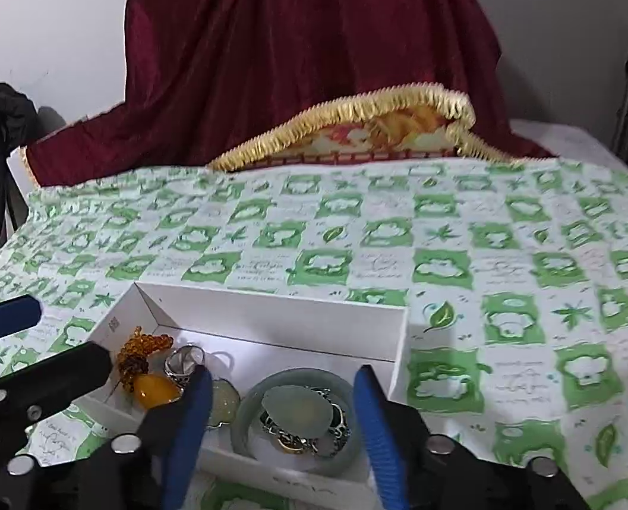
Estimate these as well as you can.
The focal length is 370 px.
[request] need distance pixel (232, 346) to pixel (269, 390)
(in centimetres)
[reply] Approximately 6 cm.
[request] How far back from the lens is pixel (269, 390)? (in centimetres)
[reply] Approximately 18 cm.
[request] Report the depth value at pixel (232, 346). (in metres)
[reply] About 0.23 m from the camera.
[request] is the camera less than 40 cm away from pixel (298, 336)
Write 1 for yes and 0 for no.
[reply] 1
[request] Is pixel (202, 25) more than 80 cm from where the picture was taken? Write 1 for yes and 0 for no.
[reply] 0
